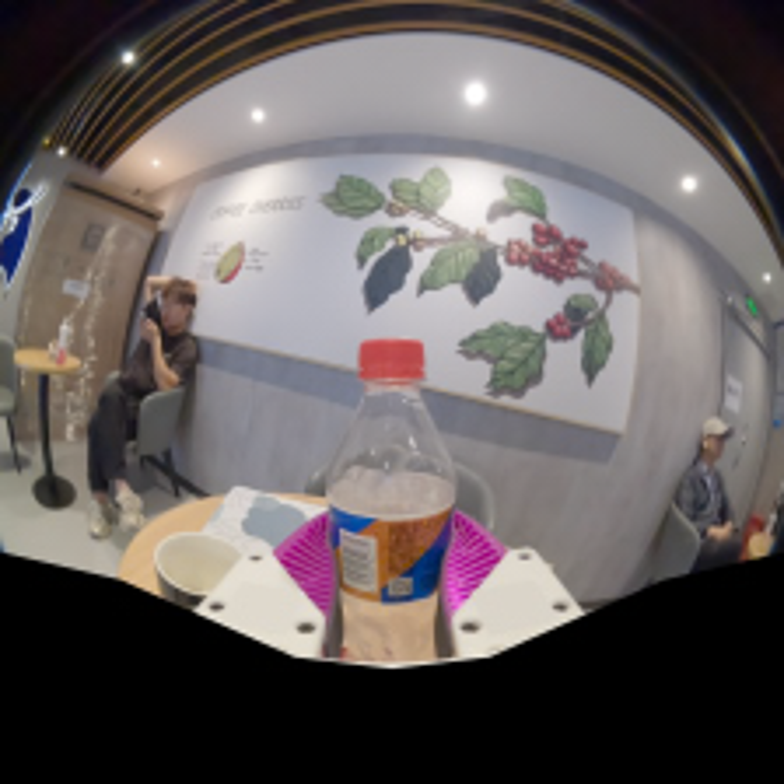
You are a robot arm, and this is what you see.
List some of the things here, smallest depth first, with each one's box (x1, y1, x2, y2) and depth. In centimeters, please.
white cup: [154, 532, 242, 609]; 18.5 cm
grey chair: [304, 462, 497, 532]; 101.6 cm
coffee plant wall picture: [161, 154, 644, 434]; 119.2 cm
grey chair: [105, 371, 186, 497]; 130.9 cm

